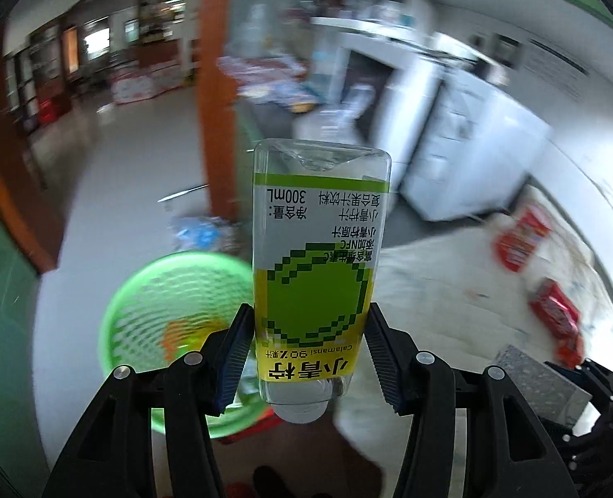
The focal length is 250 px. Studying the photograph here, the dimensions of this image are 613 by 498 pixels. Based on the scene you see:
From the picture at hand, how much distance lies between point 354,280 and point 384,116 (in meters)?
0.307

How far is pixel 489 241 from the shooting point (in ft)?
1.264

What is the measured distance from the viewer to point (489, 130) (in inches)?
9.83

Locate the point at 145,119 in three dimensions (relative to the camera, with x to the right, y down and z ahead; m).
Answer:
(-1.807, -1.433, 2.152)

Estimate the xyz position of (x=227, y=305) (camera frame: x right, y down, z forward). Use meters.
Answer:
(-0.144, 0.104, 0.443)

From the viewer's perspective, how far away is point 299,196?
8.5cm

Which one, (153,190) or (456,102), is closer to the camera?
(456,102)

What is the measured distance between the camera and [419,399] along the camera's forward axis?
0.188 feet

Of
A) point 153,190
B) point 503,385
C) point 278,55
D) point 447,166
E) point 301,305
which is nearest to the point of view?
point 503,385

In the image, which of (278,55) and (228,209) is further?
(228,209)

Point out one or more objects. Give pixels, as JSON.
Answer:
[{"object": "inverted clear square juice bottle", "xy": [319, 266]}, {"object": "green mesh plastic basket", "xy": [142, 308]}]

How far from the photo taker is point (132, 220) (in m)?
1.253

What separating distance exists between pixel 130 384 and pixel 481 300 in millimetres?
393

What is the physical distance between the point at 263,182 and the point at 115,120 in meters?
3.450

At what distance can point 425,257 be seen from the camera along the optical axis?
33.7 cm

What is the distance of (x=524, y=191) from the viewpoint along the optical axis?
415mm

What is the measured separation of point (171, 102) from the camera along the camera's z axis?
8.256ft

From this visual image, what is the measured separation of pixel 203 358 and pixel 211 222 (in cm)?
119.3
